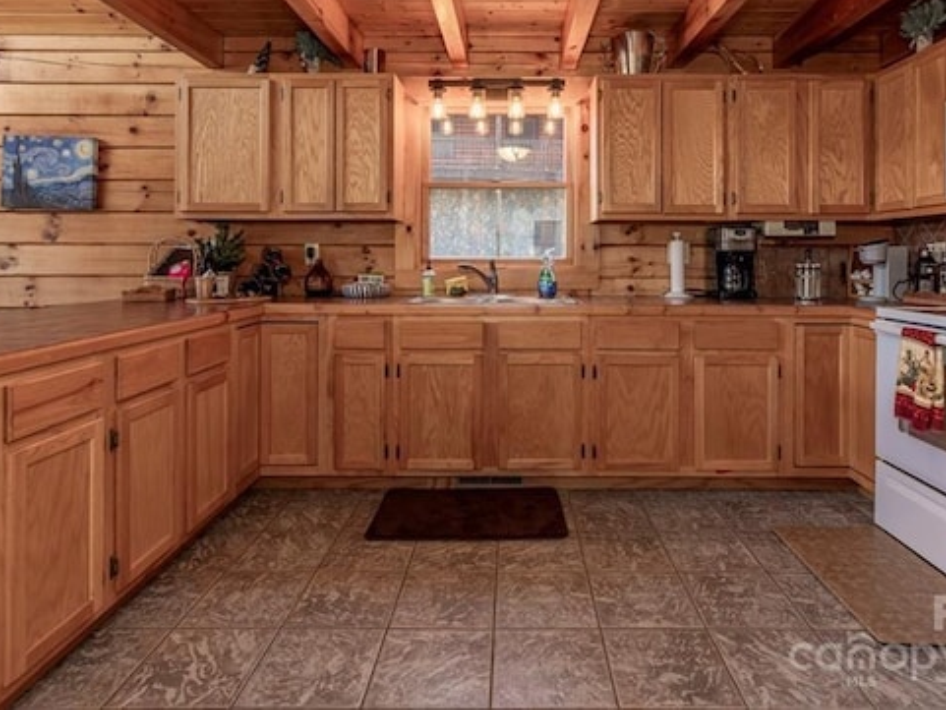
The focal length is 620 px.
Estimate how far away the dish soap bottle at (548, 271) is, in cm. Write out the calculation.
Endpoints: (548, 249), (547, 299)
True size ≈ 28.8 cm
Size in the image = √((548 - 547)² + (299 - 249)²) = 50 px
Depth = focal length × true size / size in the image = 620 × 28.8 / 50 = 357.1 cm
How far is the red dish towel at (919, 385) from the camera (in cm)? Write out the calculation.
Endpoints: (918, 327), (918, 430)
True size ≈ 38.7 cm
Size in the image = 430 - 327 = 103 px
Depth = focal length × true size / size in the image = 620 × 38.7 / 103 = 233.0 cm
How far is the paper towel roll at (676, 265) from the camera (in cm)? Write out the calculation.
Endpoints: (677, 231), (676, 298)
True size ≈ 38.7 cm
Size in the image = √((677 - 676)² + (298 - 231)²) = 67 px
Depth = focal length × true size / size in the image = 620 × 38.7 / 67 = 358.1 cm
